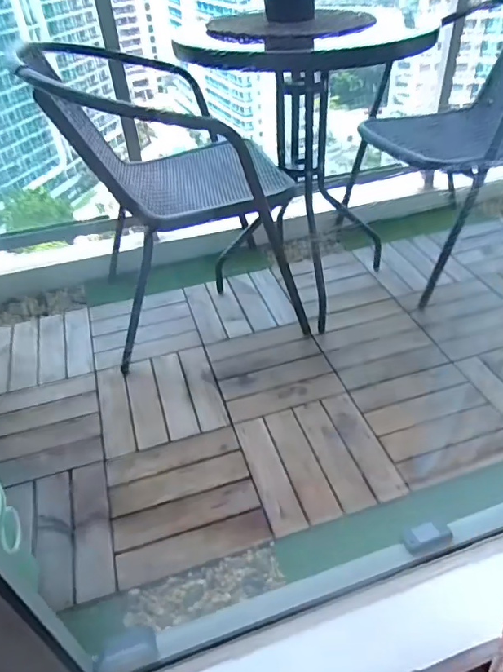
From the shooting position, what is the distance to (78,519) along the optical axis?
93.7cm

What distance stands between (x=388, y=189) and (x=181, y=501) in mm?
1438

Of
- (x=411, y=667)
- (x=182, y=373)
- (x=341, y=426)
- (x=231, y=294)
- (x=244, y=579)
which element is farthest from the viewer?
(x=231, y=294)

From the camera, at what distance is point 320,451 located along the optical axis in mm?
1037

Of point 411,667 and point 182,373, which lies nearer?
point 411,667

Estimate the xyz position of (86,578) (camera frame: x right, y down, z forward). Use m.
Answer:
(-0.294, 0.434, 0.855)

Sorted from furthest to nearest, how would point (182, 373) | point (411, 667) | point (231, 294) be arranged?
point (231, 294), point (182, 373), point (411, 667)

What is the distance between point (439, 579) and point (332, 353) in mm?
635

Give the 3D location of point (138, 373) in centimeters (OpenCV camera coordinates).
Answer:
(-28.7, 9.5, 122.3)

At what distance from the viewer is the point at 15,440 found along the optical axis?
1.087m

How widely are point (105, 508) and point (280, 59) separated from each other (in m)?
1.051

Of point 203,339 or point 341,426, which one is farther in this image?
point 203,339

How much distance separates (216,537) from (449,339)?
770mm

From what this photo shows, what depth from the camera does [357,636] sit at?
2.138 ft

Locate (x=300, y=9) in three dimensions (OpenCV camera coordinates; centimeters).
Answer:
(10.6, -70.8, 106.5)

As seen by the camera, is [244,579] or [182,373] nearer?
[244,579]

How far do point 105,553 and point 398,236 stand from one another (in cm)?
127.7

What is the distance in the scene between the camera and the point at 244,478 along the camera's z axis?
0.998 metres

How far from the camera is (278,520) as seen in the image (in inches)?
36.32

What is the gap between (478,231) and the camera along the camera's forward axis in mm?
1675

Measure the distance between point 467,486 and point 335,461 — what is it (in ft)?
0.845

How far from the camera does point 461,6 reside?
136.7 cm

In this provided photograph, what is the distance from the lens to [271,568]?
858 mm
